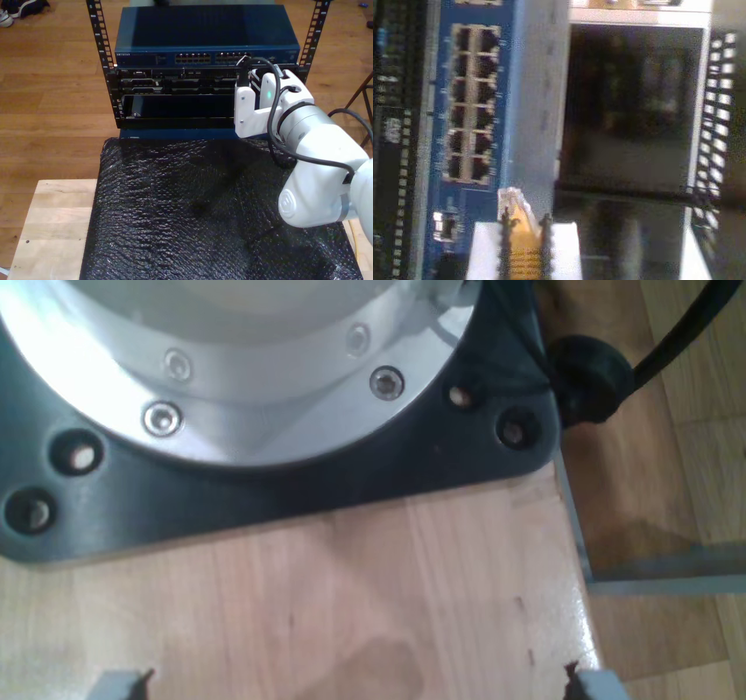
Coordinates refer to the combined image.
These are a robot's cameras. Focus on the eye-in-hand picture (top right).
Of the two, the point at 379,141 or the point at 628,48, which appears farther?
the point at 628,48

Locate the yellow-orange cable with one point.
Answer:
(523, 266)

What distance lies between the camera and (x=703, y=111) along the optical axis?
657mm

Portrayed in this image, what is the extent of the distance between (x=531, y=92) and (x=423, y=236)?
111 millimetres

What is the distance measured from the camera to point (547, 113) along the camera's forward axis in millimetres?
418

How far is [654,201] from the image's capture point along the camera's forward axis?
0.990 meters

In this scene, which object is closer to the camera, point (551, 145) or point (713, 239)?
point (551, 145)

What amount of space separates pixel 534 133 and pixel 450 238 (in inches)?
4.03

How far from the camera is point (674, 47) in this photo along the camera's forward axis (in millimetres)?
2471

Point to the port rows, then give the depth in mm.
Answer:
(474,104), 289 mm

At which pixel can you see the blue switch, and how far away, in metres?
(520, 16), 0.286 metres

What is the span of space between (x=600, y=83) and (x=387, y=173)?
2299 millimetres

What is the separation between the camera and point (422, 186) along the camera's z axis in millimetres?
293

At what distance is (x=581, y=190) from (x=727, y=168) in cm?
64.5

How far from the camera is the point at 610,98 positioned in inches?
100.12

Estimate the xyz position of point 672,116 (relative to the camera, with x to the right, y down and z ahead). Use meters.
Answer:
(0.524, -0.111, 2.512)

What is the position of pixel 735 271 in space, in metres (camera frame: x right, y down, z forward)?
(0.128, 0.096, 0.405)

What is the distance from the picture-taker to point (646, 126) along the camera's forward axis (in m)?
2.526

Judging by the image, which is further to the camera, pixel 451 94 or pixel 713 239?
pixel 713 239

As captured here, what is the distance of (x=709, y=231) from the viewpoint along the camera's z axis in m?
0.534
